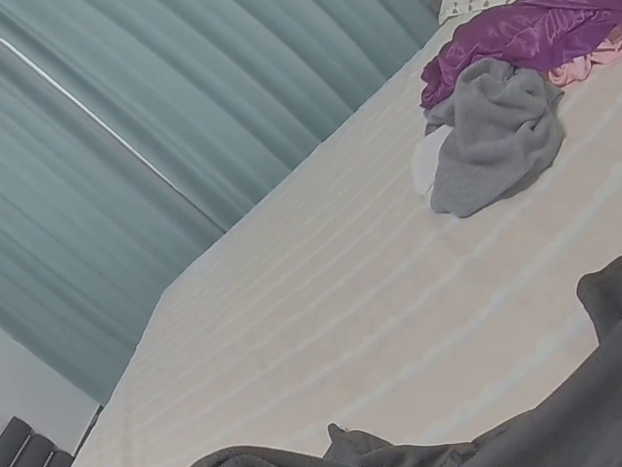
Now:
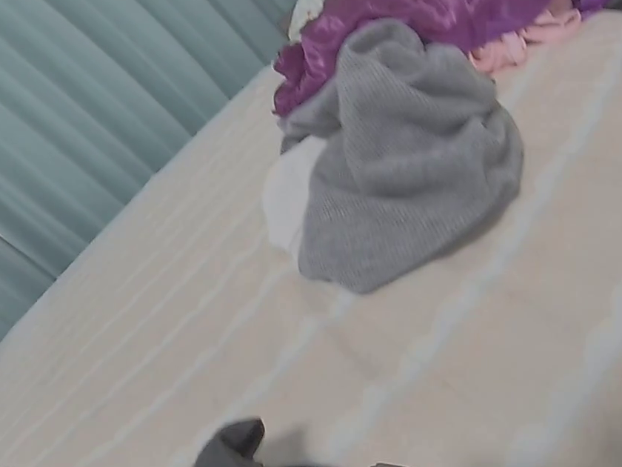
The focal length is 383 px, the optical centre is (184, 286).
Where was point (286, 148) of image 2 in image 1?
[428, 131]
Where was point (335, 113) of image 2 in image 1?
[453, 115]
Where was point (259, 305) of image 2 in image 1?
[406, 228]
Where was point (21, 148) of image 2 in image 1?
[201, 118]
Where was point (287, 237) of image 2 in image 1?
[425, 188]
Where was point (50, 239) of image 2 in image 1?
[222, 197]
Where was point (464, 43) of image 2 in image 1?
[545, 66]
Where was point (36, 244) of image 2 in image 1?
[210, 201]
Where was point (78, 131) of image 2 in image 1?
[250, 104]
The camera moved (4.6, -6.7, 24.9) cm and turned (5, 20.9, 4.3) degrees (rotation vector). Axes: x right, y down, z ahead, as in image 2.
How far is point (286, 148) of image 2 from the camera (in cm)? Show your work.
Match in image 1: (428, 131)
Lens distortion: too large to triangulate
Depth ≈ 40.9 cm
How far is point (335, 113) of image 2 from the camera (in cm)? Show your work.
Match in image 1: (453, 115)
Lens distortion: too large to triangulate
Depth ≈ 29.1 cm
